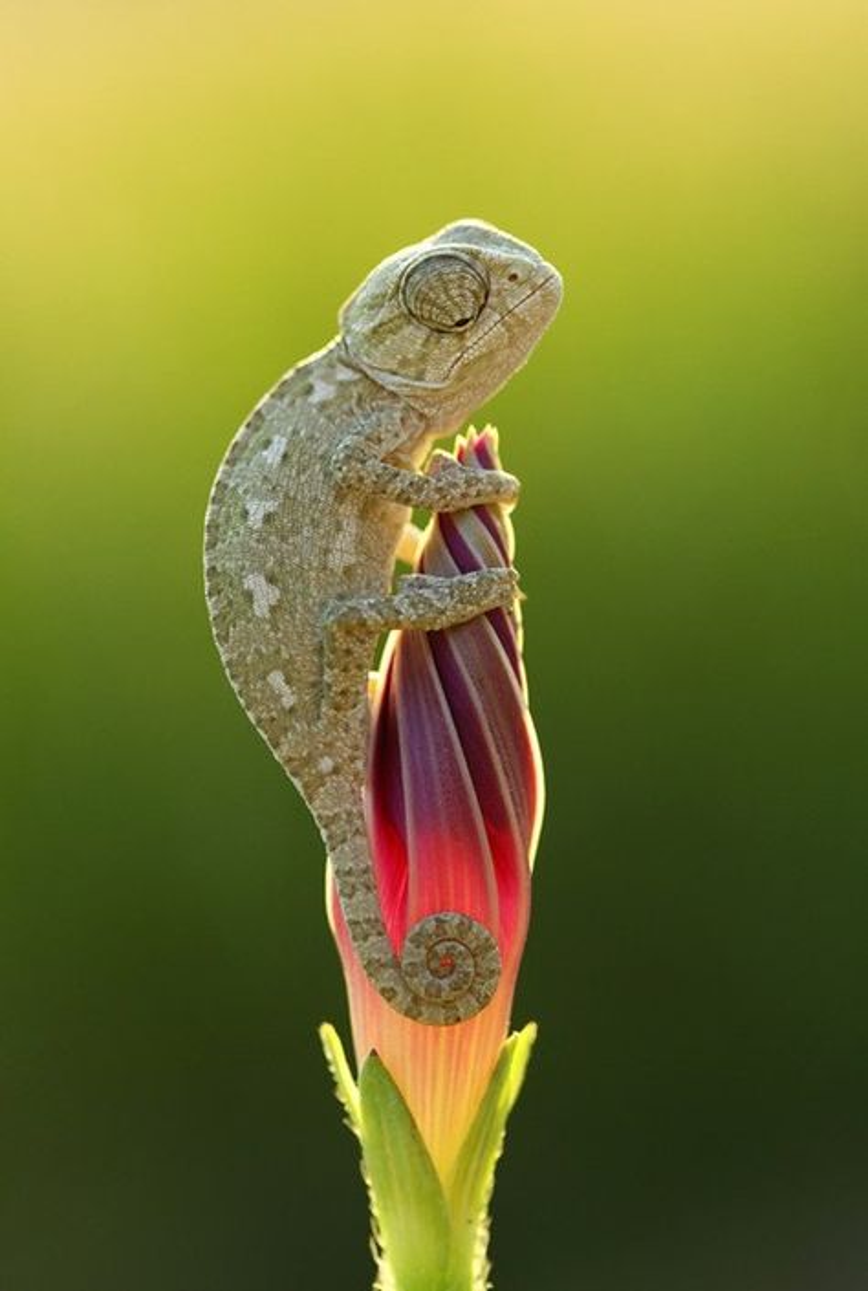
Okay, and how long is the green sepal @ 484,1158?
=> 1.6 cm
Estimate the distance that separates the green sepal @ 484,1158 and the chameleon @ 348,550.
=> 3.9 cm
Give the depth of the chameleon relative to the camera.
=> 14.5 cm
Give me the range from the camera to the green sepal @ 484,1158.
=> 13.5 cm
